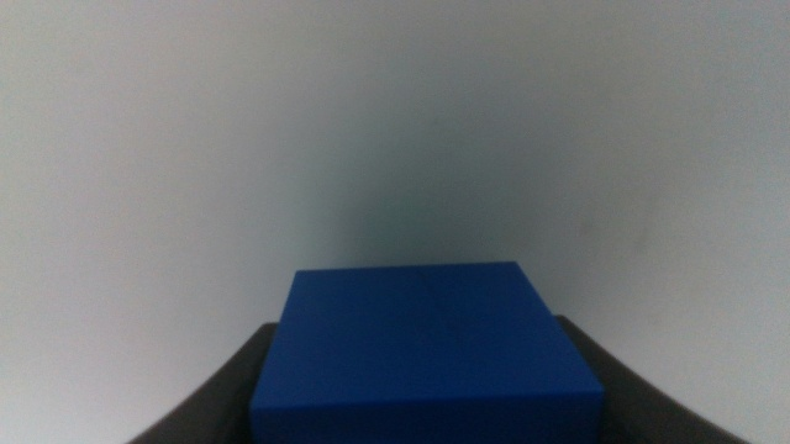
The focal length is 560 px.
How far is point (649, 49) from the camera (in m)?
0.134
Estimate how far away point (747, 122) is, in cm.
14.1
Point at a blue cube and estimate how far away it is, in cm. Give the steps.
Pixel: (424, 355)
Edges: (268, 354), (576, 352)
Size in pixels = √((576 − 268)² + (354 − 352)²) = 308 px
Physical size ≈ 5.5 cm
Depth = focal length × physical size / size in pixels = 560 × 5.5 / 308 = 10.0 cm
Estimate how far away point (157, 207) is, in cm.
13.8
